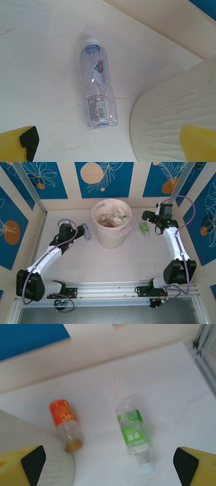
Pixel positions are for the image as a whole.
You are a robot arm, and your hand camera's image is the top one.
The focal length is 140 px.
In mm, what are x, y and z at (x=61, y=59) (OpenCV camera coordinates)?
(-96, -44, 291)

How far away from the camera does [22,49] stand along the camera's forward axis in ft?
0.858

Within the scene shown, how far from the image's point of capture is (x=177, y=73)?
468 millimetres

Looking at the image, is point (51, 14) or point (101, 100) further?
point (51, 14)

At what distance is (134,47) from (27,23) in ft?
0.895

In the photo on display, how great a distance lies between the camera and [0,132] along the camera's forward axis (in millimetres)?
205

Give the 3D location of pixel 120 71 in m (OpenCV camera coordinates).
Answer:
(0.030, -0.024, 0.354)

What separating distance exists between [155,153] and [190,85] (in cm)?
12.7

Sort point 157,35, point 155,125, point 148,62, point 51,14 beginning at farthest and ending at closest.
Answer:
point 157,35 → point 148,62 → point 51,14 → point 155,125

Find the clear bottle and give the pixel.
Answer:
[99, 88]

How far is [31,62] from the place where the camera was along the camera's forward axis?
0.260 metres

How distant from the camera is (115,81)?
1.106 feet

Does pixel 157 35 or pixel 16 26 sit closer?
pixel 16 26

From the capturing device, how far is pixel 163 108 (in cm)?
23.5

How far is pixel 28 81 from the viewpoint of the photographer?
0.810 feet

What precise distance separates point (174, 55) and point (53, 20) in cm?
40.0

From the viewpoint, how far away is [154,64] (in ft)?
1.402

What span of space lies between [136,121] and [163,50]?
291 millimetres
